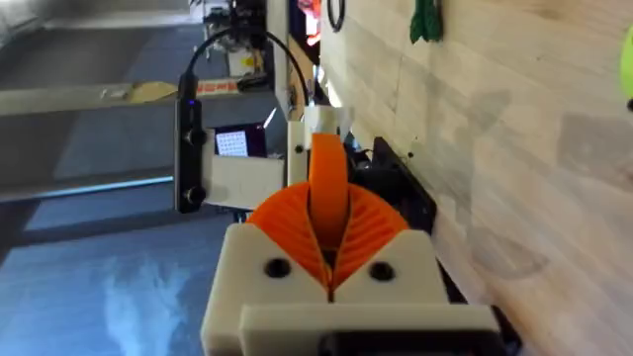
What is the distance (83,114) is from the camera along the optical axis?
9.849 feet

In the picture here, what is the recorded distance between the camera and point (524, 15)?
0.970 ft

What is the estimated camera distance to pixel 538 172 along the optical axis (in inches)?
11.94

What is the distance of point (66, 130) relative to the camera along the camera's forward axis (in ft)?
9.938

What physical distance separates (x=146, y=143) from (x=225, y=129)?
1.555 metres

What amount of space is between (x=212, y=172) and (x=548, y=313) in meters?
0.349

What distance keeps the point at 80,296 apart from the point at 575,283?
9.673ft

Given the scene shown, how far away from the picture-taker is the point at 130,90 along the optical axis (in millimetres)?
3245

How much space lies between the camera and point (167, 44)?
19.729 feet

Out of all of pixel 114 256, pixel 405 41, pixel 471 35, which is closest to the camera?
pixel 471 35

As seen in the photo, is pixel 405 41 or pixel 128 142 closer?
pixel 405 41

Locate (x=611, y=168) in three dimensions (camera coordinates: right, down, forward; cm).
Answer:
(19.6, -0.3, 24.3)

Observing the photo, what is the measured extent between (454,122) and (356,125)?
0.336m

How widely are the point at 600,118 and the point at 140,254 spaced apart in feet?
10.070

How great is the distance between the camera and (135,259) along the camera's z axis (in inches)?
108.35

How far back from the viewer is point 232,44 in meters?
5.265

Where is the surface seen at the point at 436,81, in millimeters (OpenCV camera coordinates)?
(139, -110, 435)

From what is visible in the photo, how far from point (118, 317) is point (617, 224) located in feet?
9.025

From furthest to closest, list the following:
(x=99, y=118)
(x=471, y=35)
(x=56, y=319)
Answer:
(x=99, y=118) > (x=56, y=319) > (x=471, y=35)

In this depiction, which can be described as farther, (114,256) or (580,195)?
(114,256)

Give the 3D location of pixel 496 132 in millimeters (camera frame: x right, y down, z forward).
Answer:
(167, -39, 346)

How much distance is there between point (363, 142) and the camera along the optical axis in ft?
2.313

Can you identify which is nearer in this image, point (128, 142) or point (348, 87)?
point (348, 87)
